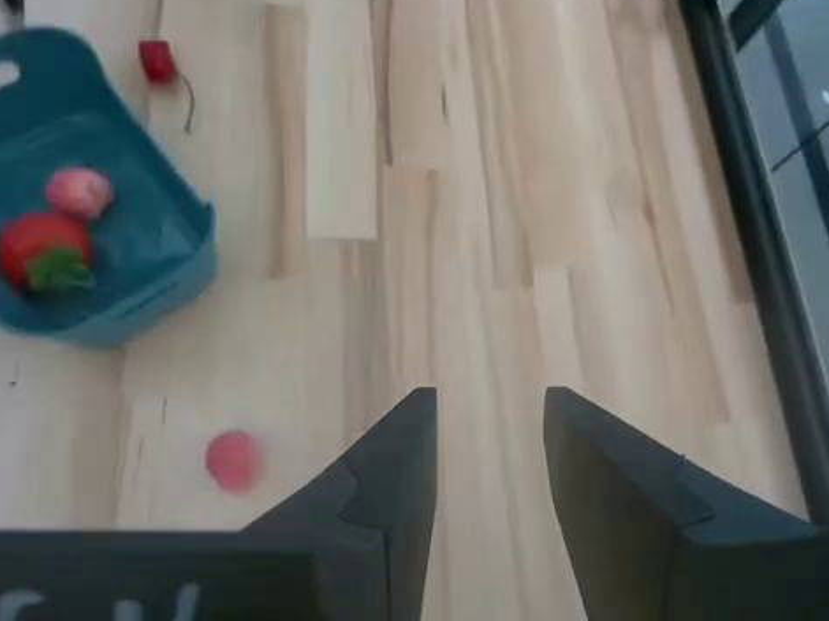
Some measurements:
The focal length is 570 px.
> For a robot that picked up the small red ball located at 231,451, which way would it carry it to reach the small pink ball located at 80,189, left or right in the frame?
left
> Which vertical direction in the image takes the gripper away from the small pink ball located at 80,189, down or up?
down
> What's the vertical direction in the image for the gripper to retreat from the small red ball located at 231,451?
up
